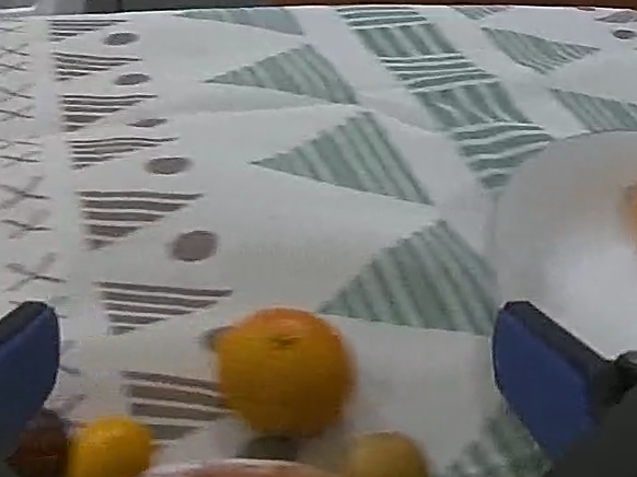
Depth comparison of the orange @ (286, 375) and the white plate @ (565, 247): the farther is the white plate.
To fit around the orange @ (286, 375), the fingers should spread 4.1 centimeters.
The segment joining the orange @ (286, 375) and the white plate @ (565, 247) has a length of 13.8 centimeters.
